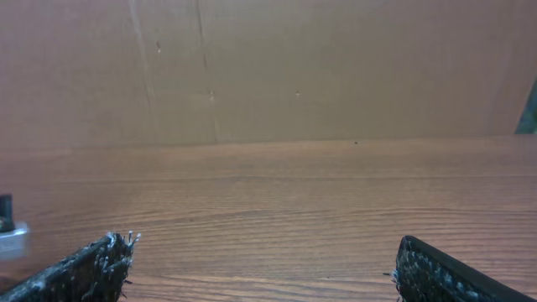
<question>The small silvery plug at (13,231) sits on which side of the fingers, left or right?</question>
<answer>left</answer>
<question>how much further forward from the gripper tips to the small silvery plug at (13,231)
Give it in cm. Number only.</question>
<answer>12.5</answer>
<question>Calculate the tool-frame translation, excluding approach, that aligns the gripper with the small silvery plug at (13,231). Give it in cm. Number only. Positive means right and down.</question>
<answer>[-23.7, 10.3]</answer>
